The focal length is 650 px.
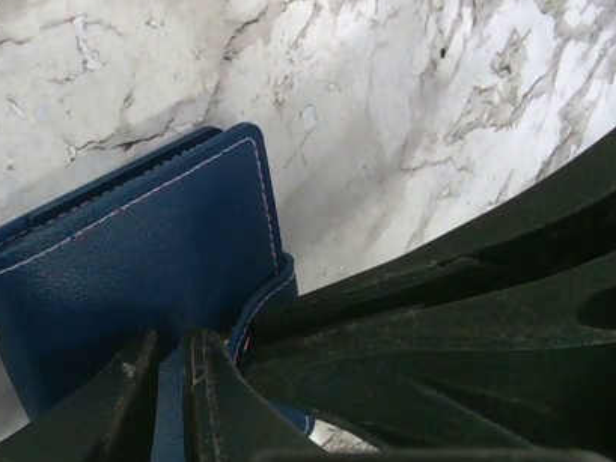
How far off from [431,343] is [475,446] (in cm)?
3.2

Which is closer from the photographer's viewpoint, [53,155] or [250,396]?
[250,396]

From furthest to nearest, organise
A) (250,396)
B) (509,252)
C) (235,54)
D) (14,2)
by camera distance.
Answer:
(235,54) > (509,252) > (14,2) > (250,396)

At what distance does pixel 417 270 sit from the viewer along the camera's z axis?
0.149 m

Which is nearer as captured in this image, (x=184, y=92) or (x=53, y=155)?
(x=53, y=155)

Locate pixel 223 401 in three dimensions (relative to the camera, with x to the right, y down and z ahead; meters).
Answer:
(-0.013, 0.025, 0.096)

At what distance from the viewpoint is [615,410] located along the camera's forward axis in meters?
0.142

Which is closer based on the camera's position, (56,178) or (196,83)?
(56,178)

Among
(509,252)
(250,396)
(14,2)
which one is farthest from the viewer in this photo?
(509,252)

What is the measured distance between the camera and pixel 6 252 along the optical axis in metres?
0.118

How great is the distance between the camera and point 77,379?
0.435ft

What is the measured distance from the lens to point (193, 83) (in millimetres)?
160

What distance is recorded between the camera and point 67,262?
12.5 cm

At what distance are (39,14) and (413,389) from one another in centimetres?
11.0

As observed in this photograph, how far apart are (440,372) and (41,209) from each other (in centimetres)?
9.1

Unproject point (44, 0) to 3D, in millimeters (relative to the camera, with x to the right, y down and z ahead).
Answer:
(-52, -46, 124)

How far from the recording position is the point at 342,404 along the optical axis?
153 millimetres

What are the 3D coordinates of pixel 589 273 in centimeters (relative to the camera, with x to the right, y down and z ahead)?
(4.9, 0.8, 12.5)

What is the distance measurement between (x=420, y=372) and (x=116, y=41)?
97 millimetres

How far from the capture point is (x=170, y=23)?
0.151 metres

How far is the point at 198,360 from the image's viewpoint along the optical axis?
119 millimetres

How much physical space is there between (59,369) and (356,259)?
130mm

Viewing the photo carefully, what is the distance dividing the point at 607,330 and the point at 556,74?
0.823 ft
